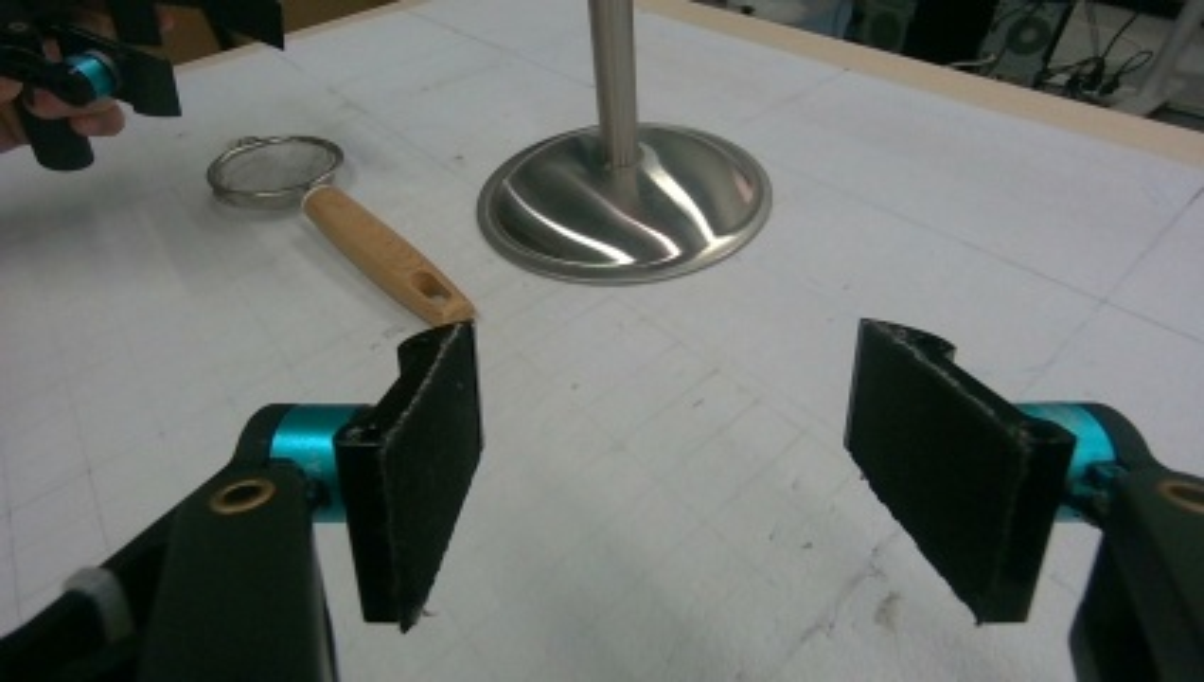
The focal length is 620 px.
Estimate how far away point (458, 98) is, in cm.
42.3
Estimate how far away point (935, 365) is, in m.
0.082
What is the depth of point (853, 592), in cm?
16.6
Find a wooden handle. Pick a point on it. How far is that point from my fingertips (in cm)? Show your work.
Where the fingertips would meet: pixel (649, 376), depth: about 11.2 cm
Wooden handle: pixel (381, 254), depth: about 26.7 cm
Forward = object depth - fingertip depth = 26.7 - 11.2 = 15.5 cm
Right of the fingertips: about -10.4 cm
Down from the fingertips: about -4.4 cm
Total distance = sqrt(forward^2 + right^2 + down^2) = sqrt(15.5^2 + (-10.4)^2 + (-4.4)^2) = 19.2 cm
